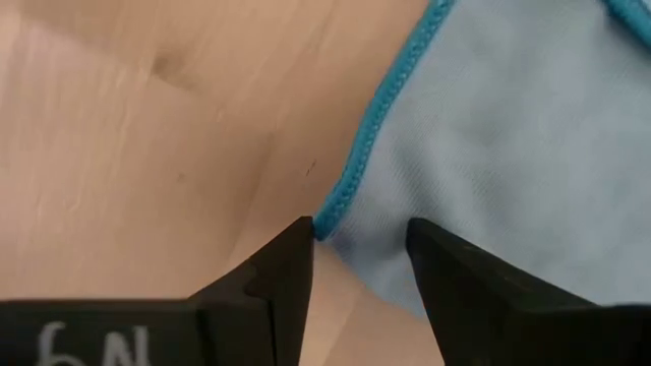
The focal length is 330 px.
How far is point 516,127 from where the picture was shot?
101 mm

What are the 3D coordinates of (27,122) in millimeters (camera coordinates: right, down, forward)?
(-100, -21, 110)

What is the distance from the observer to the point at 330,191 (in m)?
0.107

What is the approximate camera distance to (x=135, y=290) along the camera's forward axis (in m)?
0.121

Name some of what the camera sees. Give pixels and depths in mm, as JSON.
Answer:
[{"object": "pale blue towel", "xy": [510, 153], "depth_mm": 102}]

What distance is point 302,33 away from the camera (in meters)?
0.099

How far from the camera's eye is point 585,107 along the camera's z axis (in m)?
0.098

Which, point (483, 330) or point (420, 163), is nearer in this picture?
point (483, 330)

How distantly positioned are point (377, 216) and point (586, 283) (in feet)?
0.242

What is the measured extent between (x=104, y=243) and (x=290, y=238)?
7.5cm

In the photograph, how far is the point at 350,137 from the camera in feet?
0.342

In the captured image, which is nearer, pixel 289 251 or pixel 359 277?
pixel 289 251

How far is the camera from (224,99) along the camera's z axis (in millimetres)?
104

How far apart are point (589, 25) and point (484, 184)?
0.172 ft

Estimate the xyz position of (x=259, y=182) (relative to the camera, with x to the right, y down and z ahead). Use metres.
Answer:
(-0.022, -0.001, 0.109)

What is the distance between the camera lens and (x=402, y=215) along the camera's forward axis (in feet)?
0.350

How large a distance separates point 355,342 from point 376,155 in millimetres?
68
